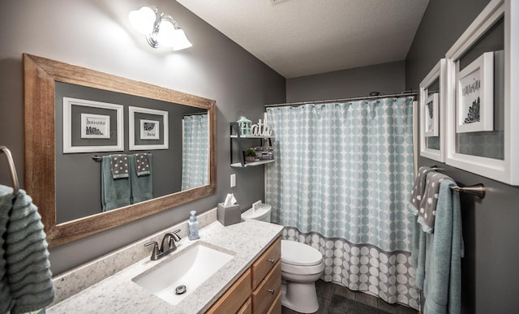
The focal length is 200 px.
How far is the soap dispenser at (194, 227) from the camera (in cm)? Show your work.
Endpoints: (192, 210), (193, 240)
Actual size: about 20.6 cm
Size in pixels = sqrt((193 - 192)^2 + (240 - 210)^2) = 30 px
Distance = focal length * actual size / size in pixels = 200 * 20.6 / 30 = 137.3 cm
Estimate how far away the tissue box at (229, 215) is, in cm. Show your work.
Endpoints: (217, 214), (241, 214)
Actual size: about 19.6 cm
Size in pixels = 241 - 217 = 24 px
Distance = focal length * actual size / size in pixels = 200 * 19.6 / 24 = 163.3 cm
